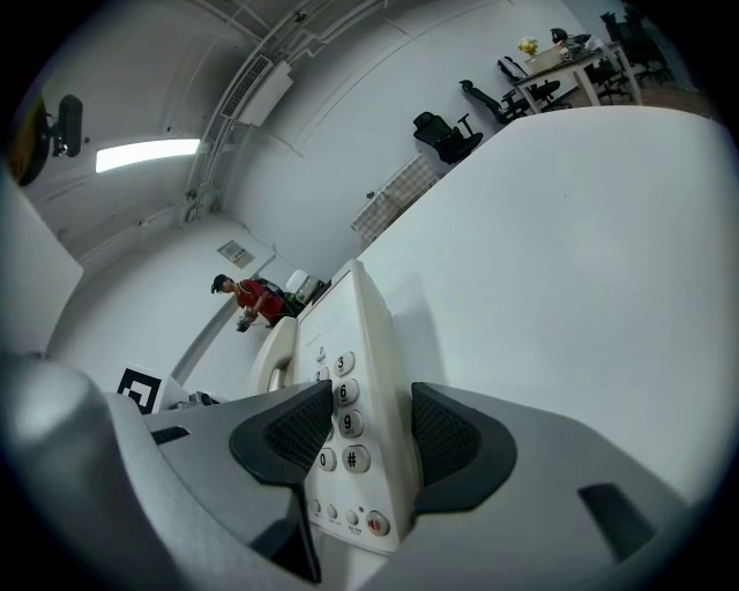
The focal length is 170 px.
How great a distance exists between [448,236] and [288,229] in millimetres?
3362

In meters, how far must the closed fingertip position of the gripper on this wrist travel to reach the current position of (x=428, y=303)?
0.099

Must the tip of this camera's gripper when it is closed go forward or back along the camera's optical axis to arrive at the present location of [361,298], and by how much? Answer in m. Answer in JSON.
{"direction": "forward", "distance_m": 0.031}

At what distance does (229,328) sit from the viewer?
1910mm

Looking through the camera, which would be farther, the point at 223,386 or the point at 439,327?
the point at 223,386

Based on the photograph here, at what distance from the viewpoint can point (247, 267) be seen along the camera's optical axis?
2525mm

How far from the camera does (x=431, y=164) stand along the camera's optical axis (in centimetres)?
221.3

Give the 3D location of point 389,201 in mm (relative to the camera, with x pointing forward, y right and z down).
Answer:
(1604, 185, -938)

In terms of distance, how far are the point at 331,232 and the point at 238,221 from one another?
6.448ft

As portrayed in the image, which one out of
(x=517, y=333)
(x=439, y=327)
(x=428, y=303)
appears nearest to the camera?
(x=517, y=333)

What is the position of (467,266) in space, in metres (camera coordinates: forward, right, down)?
(0.154, 0.092, -0.029)

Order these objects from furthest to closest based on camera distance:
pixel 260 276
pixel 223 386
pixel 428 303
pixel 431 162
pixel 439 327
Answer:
pixel 260 276, pixel 431 162, pixel 223 386, pixel 428 303, pixel 439 327

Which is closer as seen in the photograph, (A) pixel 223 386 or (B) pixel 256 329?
(A) pixel 223 386

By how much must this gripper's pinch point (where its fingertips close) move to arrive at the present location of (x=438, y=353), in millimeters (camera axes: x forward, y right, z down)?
(19, 58, -8)

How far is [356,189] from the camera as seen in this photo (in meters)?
2.514

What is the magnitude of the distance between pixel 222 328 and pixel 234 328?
16.8cm

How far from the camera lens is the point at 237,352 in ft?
5.999

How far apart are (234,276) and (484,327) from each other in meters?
3.073

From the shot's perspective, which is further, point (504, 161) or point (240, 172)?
point (240, 172)

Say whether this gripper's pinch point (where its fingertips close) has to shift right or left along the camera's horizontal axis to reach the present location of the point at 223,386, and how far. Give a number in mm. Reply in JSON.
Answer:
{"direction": "left", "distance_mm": 1669}

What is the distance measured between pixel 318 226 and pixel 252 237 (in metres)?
1.374

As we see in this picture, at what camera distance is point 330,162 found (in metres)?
2.271

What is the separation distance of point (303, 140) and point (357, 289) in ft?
10.639

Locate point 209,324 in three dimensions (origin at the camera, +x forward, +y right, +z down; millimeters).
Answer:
(1684, -1990, 359)

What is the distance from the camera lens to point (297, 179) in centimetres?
241.9

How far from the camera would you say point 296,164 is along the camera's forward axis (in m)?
2.279

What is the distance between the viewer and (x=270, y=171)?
2.316m
